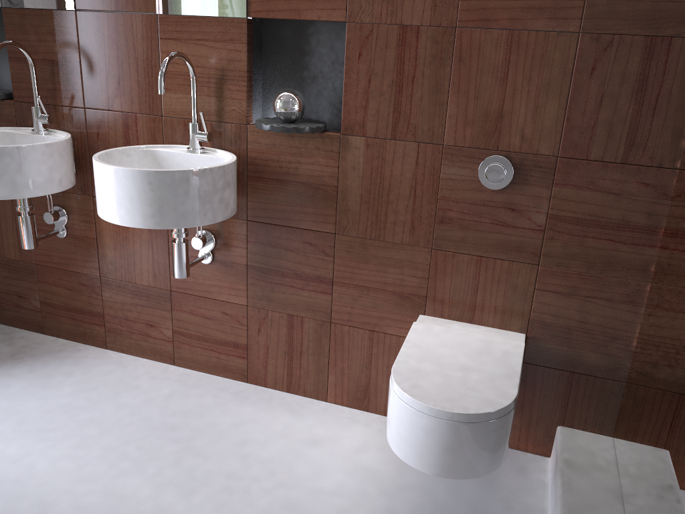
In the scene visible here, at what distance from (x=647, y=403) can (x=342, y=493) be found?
850 millimetres

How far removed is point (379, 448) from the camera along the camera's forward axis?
190cm

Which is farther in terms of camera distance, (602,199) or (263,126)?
(263,126)

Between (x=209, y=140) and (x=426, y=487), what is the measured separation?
1259 mm

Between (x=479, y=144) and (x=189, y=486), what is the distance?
1.28m

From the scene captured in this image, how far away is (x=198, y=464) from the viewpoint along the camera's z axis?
178cm

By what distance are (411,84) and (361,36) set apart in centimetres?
20

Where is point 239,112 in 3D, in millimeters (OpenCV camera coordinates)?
(-330, -462, 1894)

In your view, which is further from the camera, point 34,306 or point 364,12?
point 34,306

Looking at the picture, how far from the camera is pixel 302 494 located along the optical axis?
1.69m

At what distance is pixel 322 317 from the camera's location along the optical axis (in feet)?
6.65

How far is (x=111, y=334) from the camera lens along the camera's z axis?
2365 mm

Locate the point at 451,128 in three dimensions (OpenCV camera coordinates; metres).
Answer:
(0.31, -0.37, 1.69)

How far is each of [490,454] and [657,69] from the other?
1036 millimetres

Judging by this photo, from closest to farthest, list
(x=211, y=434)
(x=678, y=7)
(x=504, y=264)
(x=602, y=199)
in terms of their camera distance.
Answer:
(x=678, y=7) < (x=602, y=199) < (x=504, y=264) < (x=211, y=434)

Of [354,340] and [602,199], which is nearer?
[602,199]

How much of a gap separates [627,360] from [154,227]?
4.61 ft

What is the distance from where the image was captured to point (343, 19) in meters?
1.70

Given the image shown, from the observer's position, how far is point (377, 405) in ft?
6.77

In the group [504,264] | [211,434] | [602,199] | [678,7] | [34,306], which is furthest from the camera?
[34,306]

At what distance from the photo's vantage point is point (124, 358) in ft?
7.69

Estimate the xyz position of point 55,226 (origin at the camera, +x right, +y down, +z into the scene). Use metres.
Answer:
(-1.10, -0.12, 2.27)

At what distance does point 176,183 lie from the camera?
5.31ft
